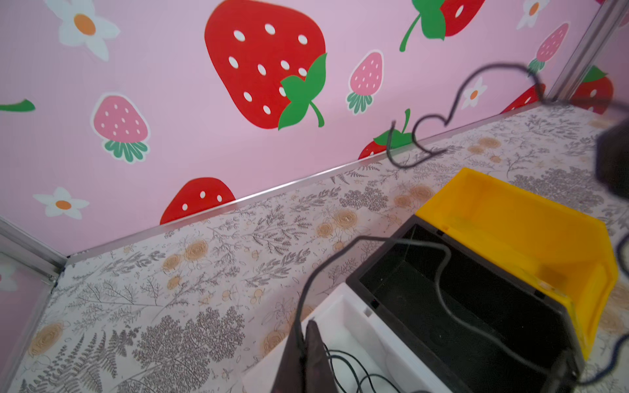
Operator: Estimate the distance that separates the black bin at pixel (x=476, y=306) and the spot at pixel (x=362, y=224). Measure in centimetres. Tell me briefly.
Robot: Close to 17.2 cm.
Operator: Estimate the distance that separates the spot at pixel (x=79, y=323) and the spot at pixel (x=531, y=42). Measure in centimetres. Tell me briefly.
Robot: Close to 94.0 cm.
Operator: Estimate the distance that separates the spot at pixel (x=128, y=149) and the spot at pixel (x=65, y=323). Measure in centimetres. Tell me briefly.
Robot: Close to 25.7 cm.
Operator: Estimate the distance that separates the spot at pixel (x=102, y=271) and the spot at pixel (x=528, y=54). Measure in centimetres. Tell me briefly.
Robot: Close to 93.1 cm.
